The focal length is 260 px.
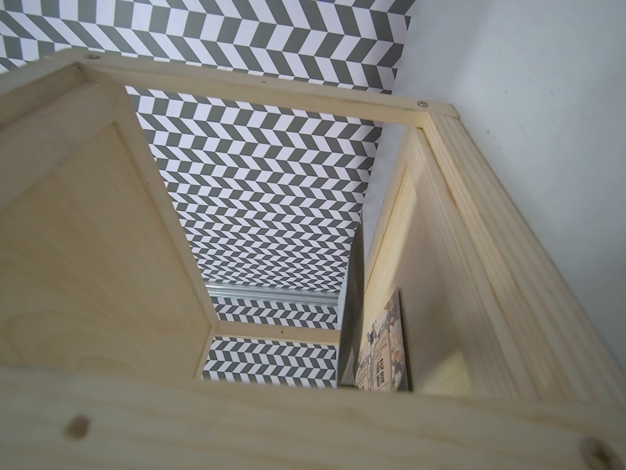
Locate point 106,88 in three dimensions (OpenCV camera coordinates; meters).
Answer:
(-0.116, -0.076, 0.152)

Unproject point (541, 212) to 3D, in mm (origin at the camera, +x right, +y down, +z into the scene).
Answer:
(76, -7, 86)

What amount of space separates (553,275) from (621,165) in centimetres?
3.1

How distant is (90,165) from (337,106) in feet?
0.47

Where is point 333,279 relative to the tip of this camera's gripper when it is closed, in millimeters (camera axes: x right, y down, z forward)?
(56, 65, 633)

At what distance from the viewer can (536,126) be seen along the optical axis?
9.3 cm

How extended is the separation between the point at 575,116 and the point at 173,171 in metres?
0.52

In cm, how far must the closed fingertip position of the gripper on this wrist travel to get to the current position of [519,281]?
7.4

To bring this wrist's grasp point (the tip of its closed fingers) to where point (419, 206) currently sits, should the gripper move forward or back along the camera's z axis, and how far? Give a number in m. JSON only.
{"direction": "forward", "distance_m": 0.054}

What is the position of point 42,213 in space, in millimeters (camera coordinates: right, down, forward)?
(-126, -9, 125)

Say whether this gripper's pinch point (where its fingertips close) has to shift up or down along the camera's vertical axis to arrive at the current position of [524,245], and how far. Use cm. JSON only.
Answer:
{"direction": "up", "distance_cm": 5.0}

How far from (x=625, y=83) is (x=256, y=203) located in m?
0.50

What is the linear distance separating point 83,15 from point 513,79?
1.434ft

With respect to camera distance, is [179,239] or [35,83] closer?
[35,83]

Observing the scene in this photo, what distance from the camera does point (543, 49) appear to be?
0.09m

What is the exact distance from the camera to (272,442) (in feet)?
0.13

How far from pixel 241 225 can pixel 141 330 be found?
38.9 centimetres

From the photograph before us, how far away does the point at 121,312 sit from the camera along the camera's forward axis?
0.18 metres

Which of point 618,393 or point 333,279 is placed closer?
point 618,393

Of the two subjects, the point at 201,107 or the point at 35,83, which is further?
the point at 201,107

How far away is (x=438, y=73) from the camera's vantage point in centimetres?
18.7

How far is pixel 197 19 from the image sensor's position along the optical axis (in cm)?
31.0

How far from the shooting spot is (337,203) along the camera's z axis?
20.06 inches

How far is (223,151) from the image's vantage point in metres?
0.44

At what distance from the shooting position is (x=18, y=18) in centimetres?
32.0

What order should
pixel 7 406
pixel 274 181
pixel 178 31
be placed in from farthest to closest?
pixel 274 181
pixel 178 31
pixel 7 406

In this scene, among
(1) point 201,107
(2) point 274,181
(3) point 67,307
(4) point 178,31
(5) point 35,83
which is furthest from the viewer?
(2) point 274,181
